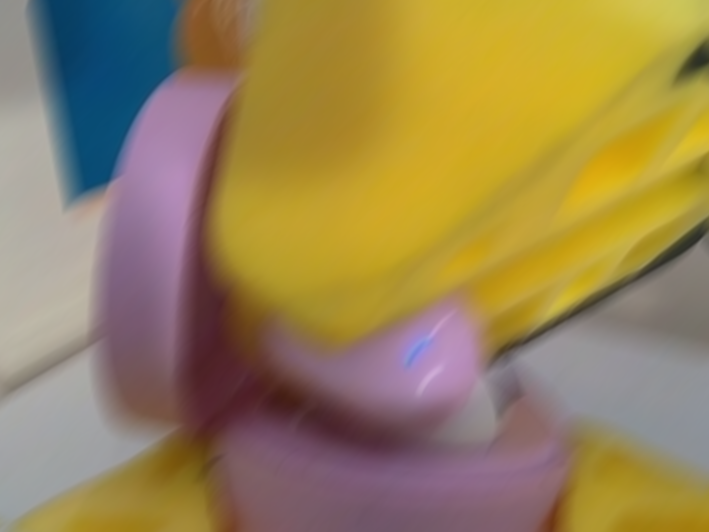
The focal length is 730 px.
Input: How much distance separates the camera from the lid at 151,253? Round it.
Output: around 0.06 m
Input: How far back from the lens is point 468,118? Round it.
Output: around 0.05 m
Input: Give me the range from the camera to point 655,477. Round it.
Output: around 0.07 m
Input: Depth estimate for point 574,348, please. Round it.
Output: around 0.63 m
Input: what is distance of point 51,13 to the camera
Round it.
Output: around 0.60 m
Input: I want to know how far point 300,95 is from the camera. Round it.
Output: around 0.05 m
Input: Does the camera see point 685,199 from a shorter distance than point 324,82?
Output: no
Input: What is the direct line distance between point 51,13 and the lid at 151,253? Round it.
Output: around 0.62 m
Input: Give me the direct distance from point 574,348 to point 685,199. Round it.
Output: around 0.57 m
